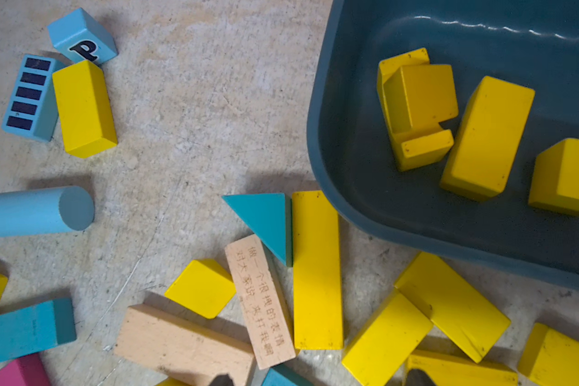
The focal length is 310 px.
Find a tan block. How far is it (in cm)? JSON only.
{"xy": [262, 299], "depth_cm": 19.1}
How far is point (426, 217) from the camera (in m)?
0.195
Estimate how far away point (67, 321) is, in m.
0.213
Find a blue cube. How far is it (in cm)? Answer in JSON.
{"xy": [82, 41], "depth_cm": 21.8}
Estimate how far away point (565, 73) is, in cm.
19.6
